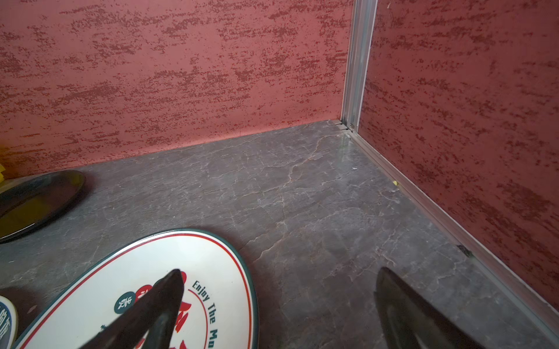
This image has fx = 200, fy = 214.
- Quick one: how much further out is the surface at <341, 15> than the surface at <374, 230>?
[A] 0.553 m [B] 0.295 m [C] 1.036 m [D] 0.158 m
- [D] 0.158 m
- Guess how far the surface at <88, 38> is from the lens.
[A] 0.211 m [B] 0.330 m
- [B] 0.330 m
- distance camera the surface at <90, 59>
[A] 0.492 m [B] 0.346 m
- [B] 0.346 m
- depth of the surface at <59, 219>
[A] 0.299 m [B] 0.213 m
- [A] 0.299 m
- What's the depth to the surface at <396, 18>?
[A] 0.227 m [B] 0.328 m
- [B] 0.328 m
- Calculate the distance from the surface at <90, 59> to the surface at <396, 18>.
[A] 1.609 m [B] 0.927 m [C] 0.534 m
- [C] 0.534 m
